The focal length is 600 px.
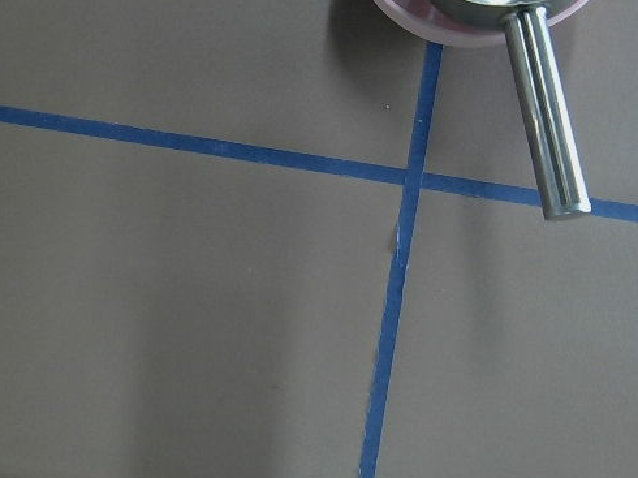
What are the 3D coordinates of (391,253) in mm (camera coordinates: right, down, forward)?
(44, 9, 368)

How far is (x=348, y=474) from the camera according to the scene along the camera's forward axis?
36.7 cm

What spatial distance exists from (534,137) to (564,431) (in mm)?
197

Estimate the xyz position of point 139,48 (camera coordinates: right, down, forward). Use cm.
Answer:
(-11.3, -12.0, 37.4)

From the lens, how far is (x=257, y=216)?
37.1 centimetres

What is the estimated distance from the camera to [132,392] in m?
0.372

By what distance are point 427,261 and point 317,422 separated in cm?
11.8

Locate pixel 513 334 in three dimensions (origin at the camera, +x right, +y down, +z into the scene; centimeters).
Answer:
(11.7, 5.7, 36.5)

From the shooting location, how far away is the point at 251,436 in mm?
369

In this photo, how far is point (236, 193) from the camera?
1.218 ft

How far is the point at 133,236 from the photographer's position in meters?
0.373

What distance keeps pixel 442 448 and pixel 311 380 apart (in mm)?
87

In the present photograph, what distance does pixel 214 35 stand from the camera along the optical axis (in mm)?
373

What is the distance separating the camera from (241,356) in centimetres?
37.0

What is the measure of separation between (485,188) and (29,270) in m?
0.286

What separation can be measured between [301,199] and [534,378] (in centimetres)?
17.7

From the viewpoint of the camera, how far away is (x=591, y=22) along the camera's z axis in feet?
1.199

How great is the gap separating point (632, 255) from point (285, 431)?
234mm
